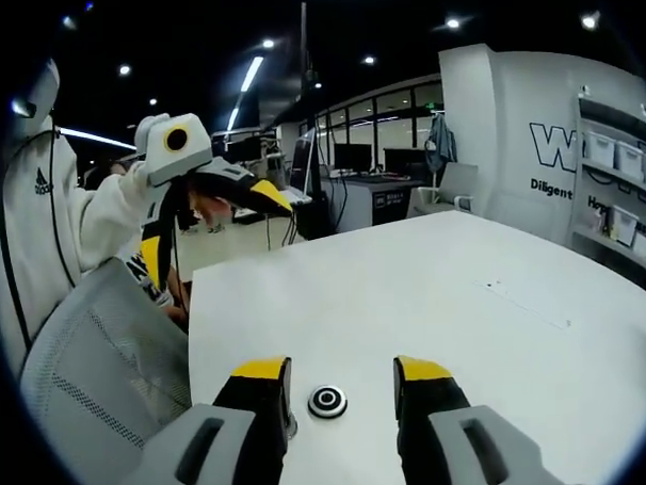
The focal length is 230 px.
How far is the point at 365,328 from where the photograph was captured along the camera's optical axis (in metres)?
0.337

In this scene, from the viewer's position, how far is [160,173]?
180 millimetres

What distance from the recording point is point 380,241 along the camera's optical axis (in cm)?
68.6

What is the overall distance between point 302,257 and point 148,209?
46.1 centimetres

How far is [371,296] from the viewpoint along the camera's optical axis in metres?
0.418

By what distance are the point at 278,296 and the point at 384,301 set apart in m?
0.207

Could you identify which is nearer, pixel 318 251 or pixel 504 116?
pixel 318 251

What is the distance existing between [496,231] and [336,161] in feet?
7.646

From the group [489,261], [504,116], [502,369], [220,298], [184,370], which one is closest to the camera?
[502,369]

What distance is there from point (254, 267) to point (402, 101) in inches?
152.93

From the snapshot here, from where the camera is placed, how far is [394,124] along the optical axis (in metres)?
3.430

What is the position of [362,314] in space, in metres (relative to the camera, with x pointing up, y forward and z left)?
(-0.125, 0.370, -0.068)

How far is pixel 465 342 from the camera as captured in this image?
270 mm

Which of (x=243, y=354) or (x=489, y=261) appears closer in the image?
(x=243, y=354)

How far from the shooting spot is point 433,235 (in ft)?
2.317

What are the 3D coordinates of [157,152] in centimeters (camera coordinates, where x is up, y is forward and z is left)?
(9.1, 16.7, 16.6)

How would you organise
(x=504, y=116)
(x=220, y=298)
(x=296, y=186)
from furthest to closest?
1. (x=504, y=116)
2. (x=296, y=186)
3. (x=220, y=298)

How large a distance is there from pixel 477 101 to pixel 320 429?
2705 millimetres

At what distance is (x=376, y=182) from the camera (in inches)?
84.99

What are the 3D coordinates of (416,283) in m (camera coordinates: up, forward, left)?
(-0.085, 0.445, -0.198)

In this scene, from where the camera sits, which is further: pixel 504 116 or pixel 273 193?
pixel 504 116

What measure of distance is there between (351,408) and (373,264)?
1.223 feet

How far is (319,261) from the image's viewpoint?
0.576 m
